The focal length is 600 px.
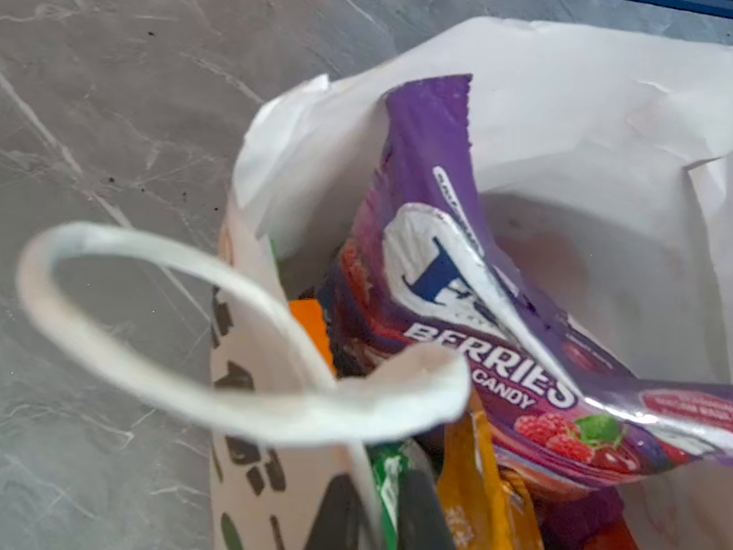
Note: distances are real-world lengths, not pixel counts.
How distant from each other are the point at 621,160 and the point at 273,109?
11.6 centimetres

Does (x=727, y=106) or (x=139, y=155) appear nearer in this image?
(x=727, y=106)

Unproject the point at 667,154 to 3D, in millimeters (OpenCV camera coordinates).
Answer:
(94, -36, 183)

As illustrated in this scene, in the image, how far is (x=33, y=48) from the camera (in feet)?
1.240

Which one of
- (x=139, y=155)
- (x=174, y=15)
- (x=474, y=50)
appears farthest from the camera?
(x=174, y=15)

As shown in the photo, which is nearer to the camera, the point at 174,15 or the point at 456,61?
the point at 456,61

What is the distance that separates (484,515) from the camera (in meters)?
0.170

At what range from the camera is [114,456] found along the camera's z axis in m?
0.332

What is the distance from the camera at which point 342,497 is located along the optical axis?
0.091 m

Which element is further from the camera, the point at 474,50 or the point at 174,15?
the point at 174,15

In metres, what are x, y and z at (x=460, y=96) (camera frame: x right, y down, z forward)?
(0.024, -0.043, 0.149)

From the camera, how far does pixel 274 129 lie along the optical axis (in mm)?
139

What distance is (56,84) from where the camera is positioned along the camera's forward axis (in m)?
0.376

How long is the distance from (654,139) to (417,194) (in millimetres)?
87

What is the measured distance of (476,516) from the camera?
6.71 inches

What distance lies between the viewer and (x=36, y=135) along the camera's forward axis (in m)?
0.364

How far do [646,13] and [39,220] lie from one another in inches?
22.05

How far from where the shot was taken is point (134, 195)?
37.1 centimetres

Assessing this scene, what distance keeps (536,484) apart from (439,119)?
11.1cm

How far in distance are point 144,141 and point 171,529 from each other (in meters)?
0.209

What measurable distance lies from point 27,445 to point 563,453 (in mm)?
271

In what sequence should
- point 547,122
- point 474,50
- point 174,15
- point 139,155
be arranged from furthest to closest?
1. point 174,15
2. point 139,155
3. point 547,122
4. point 474,50

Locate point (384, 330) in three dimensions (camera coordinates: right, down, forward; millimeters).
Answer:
(5, 12, 165)
